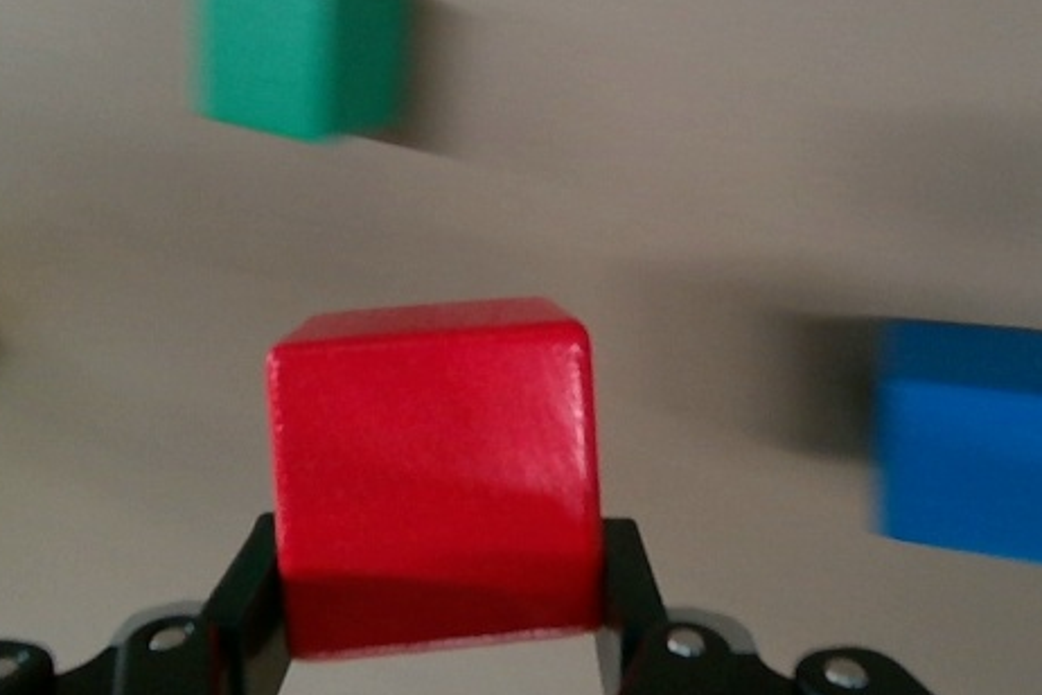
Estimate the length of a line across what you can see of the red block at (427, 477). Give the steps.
Actual size ~ 4.9 cm
Endpoints: (276, 487), (596, 466)
Apparent size = sqrt((596 - 276)**2 + (487 - 466)**2) = 321 px
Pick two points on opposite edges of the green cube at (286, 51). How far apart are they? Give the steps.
Actual size ~ 7.0 cm
Endpoints: (199, 51), (407, 51)
Apparent size = 407 - 199 = 208 px
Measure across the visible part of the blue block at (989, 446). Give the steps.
Actual size ~ 6.5 cm
Endpoints: (972, 551), (1009, 328)
Apparent size = sqrt((1009 - 972)**2 + (551 - 328)**2) = 226 px
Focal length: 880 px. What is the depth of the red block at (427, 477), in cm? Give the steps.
Depth = focal length * actual size / apparent size = 880 * 4.9 / 321 = 13.4 cm
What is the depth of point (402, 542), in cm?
13.1
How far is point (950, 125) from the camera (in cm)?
24.8
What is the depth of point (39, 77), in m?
0.369
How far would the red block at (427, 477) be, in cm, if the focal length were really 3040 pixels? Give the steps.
Depth = focal length * actual size / apparent size = 3040 * 4.9 / 321 = 46.4 cm
